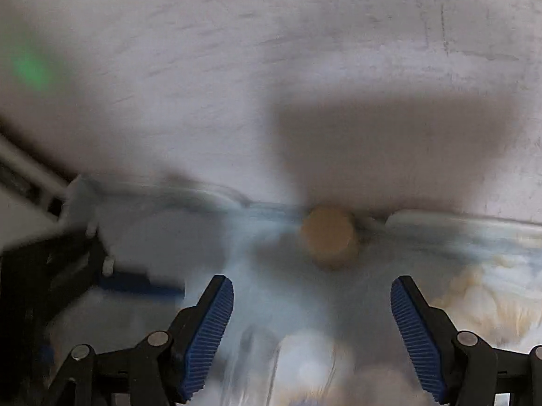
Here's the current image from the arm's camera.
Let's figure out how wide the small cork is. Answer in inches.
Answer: 1.4
